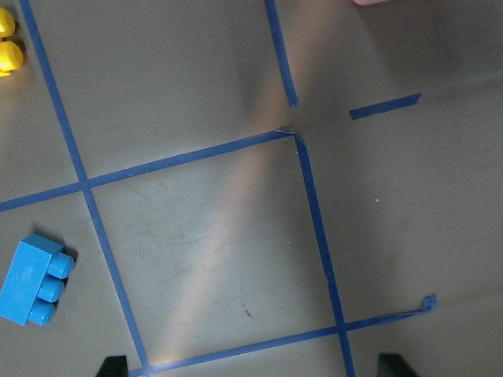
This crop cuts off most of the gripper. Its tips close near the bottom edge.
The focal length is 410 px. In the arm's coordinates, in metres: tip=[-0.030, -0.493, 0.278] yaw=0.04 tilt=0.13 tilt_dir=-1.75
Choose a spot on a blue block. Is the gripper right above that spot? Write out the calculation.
Blue block: pixel (33, 285)
Where the gripper would land: (242, 205)
Offset right in the image ≈ -0.224 m
Offset up in the image ≈ -0.082 m
Image right, in the arm's axes = (cos(yaw), sin(yaw)) = (cos(0.04), sin(0.04)) = (0.999, 0.040)
Image up, in the arm's axes = (-sin(yaw), cos(yaw)) = (-0.040, 0.999)
Move = offset right × image right + offset up × image up = -0.224 × (0.999, 0.040) + (-0.082) × (-0.040, 0.999) = (-0.220, -0.091) m
Target = tip + move = (-0.030, -0.493) + (-0.220, -0.091) = (-0.250, -0.584) m
Distance to move = √((-0.220)² + (-0.091)²) = 0.238 m
Lined up (within 0.02 m)? 0.238 ≥ 0.02, so no
